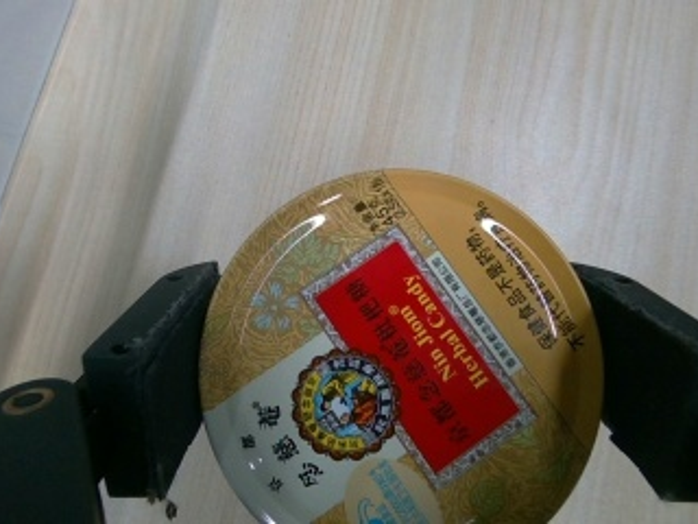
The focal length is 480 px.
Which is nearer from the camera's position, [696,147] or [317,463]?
[317,463]

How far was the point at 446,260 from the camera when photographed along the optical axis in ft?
0.259

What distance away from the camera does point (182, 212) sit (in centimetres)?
14.5

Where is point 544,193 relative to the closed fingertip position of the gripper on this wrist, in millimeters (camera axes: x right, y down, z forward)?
(53, -29, 37)

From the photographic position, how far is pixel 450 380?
7.7cm

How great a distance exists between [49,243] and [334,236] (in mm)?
108

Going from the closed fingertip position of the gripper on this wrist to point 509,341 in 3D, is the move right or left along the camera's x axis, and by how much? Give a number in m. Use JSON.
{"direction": "right", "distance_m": 0.017}

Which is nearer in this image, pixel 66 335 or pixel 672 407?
pixel 672 407

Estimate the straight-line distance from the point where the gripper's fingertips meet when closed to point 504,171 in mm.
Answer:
66

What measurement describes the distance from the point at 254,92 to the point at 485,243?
0.105 metres

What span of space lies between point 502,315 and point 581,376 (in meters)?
0.016

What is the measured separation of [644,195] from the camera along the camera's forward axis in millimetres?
152

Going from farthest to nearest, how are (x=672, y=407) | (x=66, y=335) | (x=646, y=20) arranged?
(x=646, y=20), (x=66, y=335), (x=672, y=407)

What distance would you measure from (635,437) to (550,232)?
0.271 feet

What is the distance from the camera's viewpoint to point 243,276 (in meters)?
0.081

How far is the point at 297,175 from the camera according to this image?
149 millimetres

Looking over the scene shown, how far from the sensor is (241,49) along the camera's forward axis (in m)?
0.155

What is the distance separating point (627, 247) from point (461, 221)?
0.319ft

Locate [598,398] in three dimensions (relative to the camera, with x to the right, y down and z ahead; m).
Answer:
(0.041, 0.023, 0.078)

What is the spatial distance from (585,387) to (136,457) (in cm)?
7.1

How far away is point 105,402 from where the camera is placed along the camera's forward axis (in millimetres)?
66

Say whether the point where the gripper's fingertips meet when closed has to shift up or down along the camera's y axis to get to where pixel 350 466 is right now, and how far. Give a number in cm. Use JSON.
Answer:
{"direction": "down", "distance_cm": 2.5}

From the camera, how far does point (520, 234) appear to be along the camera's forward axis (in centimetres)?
8.0

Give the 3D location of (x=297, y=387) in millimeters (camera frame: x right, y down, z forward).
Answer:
(-8, 21, 78)

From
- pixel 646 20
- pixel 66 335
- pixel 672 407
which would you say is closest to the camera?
pixel 672 407

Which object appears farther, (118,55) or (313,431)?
(118,55)

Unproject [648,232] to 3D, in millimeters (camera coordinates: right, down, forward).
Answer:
(95, -9, 150)
